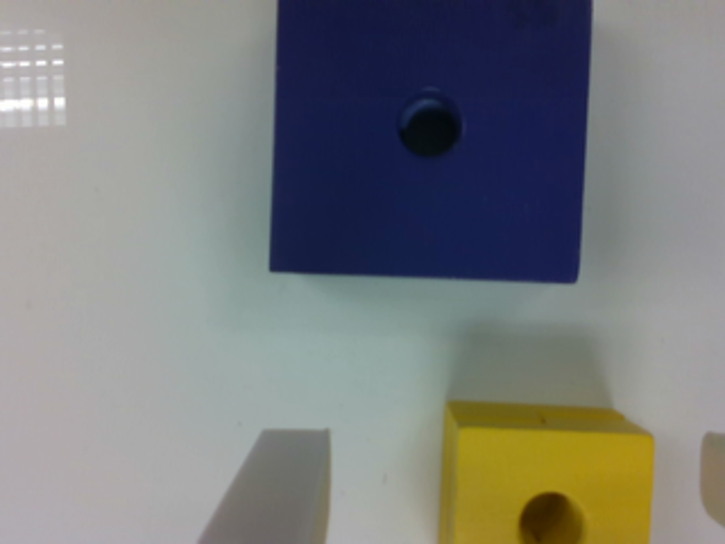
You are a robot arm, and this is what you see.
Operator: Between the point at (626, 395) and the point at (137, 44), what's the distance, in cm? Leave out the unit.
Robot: 17.7
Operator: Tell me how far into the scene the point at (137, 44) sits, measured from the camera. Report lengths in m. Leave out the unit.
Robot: 0.204
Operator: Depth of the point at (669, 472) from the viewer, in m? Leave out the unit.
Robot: 0.207
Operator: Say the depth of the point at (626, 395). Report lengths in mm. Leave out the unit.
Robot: 207
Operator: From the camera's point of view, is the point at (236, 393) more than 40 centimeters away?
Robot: nope
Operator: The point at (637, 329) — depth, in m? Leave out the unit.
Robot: 0.206
